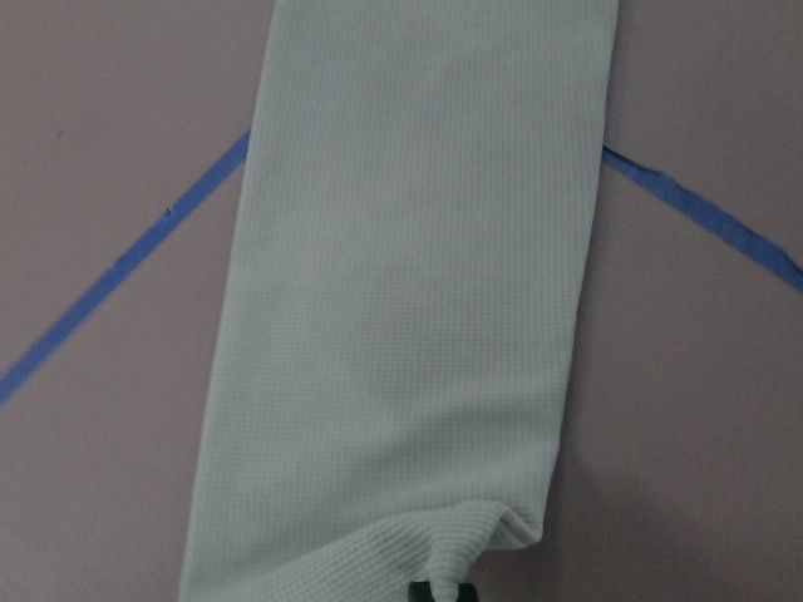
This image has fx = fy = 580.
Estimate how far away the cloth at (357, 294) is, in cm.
22.8
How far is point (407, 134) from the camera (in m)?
0.246
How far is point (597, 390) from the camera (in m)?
0.202
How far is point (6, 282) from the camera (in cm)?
25.7
